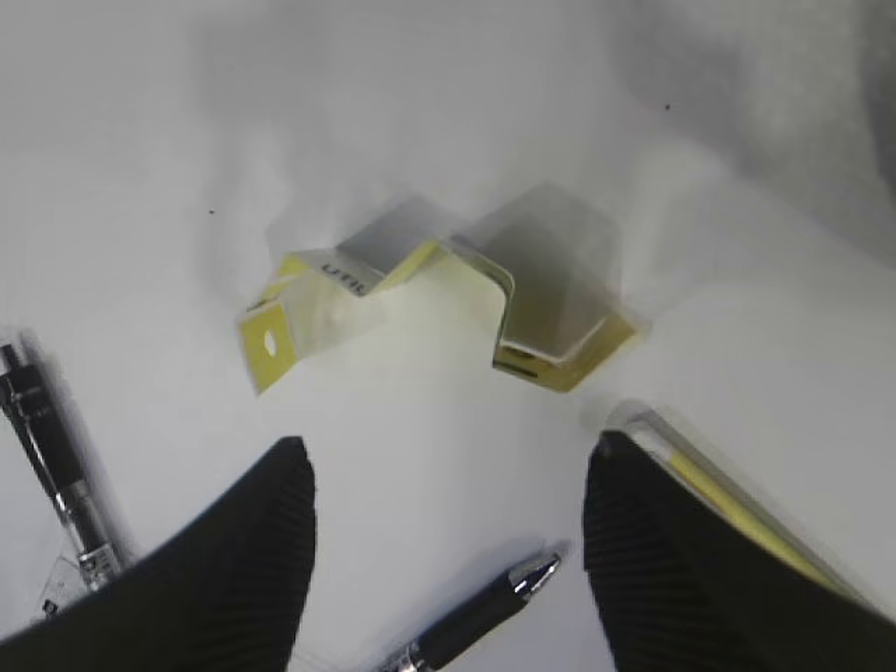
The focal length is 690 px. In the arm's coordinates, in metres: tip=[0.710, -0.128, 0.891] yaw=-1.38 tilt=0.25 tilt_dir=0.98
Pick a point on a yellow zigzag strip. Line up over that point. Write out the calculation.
Yellow zigzag strip: at (549, 370)
Spot straight below the gripper: (492, 316)
Gap right in the image: about 0.018 m
Gap up in the image: about -0.009 m
Image right, in the arm's axes = (cos(yaw), sin(yaw)) = (cos(-1.38), sin(-1.38)) = (0.190, -0.982)
Image up, in the arm's axes = (-sin(yaw), cos(yaw)) = (0.982, 0.190)
Move = gap right * image right + gap up * image up = 0.018 * (0.190, -0.982) + (-0.009) * (0.982, 0.190) = (-0.005, -0.019) m
New position = tip + move = (0.710, -0.128) + (-0.005, -0.019) = (0.705, -0.147) m
Distance to move = sqrt((-0.005)^2 + (-0.019)^2) = 0.01965 m
Lined up before the move (within 0.02 m)? 0.01965 < 0.02, so yes
